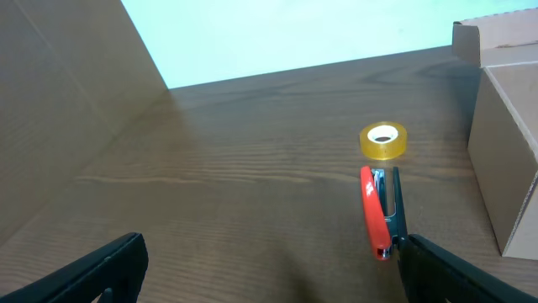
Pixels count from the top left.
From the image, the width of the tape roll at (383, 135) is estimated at 53mm.
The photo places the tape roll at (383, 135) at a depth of 342mm.
